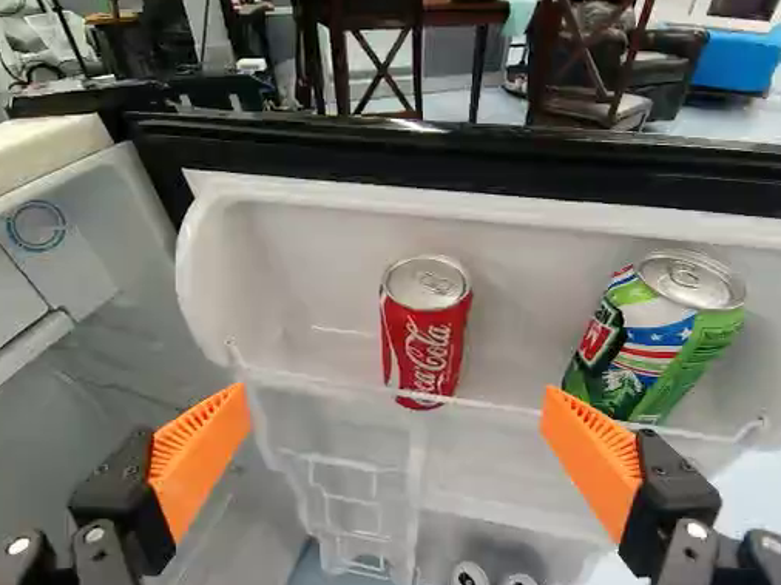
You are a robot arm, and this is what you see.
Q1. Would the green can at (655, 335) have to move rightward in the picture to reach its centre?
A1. No

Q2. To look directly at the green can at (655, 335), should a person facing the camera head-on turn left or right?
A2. Left

